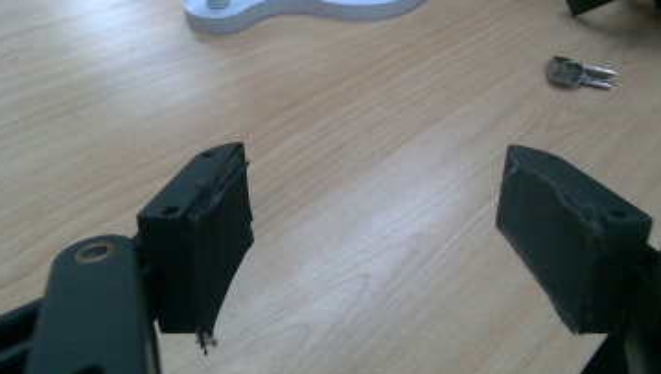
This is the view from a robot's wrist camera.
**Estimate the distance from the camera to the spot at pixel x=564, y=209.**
3.1 inches

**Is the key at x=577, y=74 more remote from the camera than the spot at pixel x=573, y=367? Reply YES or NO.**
YES

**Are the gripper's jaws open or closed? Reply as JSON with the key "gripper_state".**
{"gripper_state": "open"}

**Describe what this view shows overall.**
A pair of black gripper jaws reaches in over a light surface from the left and right. Past them lie a pale grey object with a curved outline at the top edge and some small metal keys at the upper right. Part of something dark also shows in the top right corner.

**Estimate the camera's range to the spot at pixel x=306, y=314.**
7.8 inches

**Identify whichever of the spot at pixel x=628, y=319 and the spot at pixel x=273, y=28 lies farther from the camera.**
the spot at pixel x=273, y=28

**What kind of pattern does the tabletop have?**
Wood grain

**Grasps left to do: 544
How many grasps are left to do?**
544 grasps

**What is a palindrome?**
A palindrome is a word or phrase that reads the same forwards and backwards, such as "level".

